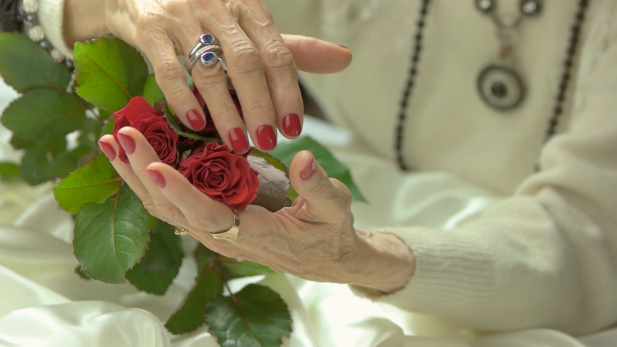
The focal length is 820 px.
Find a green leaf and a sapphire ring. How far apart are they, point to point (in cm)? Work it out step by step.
Green leaf: at (112, 236), depth ≈ 47.6 cm
Sapphire ring: at (204, 52), depth ≈ 45.9 cm
Offset across the image ≈ 11.8 cm
Depth offset = 47.6 − 45.9 = 1.7 cm
Straight-line distance = √(offset across the image² + depth offset²) = √(11.8² + 1.7²) = 11.9 cm
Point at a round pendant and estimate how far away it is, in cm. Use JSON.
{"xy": [500, 87], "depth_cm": 70.7}
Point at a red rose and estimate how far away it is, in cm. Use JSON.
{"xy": [221, 174], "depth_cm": 42.6}
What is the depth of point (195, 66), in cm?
45.8
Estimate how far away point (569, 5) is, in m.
0.650
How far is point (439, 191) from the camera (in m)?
0.750
